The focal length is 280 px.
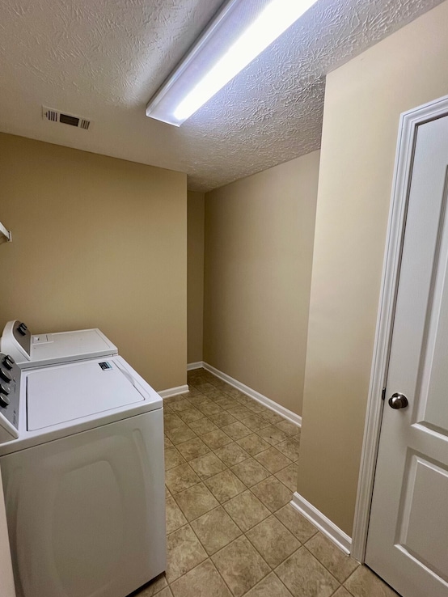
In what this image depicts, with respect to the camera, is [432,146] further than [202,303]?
No

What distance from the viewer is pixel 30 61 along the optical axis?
1.34 metres

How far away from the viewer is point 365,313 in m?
1.34

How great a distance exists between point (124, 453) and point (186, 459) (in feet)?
3.95

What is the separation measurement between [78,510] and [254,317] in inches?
92.3

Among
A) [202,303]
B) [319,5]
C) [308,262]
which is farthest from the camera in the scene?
[202,303]

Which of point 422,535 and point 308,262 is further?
point 308,262

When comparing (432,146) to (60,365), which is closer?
(432,146)

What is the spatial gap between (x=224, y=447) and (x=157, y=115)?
2414 mm

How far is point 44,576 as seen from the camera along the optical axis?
39.2 inches

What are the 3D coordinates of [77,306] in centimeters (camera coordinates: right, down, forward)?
(-129, 8, 248)

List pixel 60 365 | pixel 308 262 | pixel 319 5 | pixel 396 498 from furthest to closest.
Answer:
1. pixel 308 262
2. pixel 60 365
3. pixel 396 498
4. pixel 319 5

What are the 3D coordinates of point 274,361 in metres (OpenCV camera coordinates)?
(0.52, 0.65, 2.89)

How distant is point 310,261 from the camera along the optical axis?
249 cm

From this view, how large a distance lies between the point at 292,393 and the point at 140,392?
72.0 inches

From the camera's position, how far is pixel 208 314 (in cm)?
392

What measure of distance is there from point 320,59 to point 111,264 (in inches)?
82.6

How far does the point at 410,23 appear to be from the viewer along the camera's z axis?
3.74 ft

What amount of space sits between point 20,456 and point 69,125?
2013 mm

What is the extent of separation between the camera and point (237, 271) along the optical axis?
3.32 m

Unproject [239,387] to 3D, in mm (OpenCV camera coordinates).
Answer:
(189, 1089, 3384)

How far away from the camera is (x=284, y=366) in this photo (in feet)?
9.14

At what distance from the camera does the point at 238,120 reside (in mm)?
1854
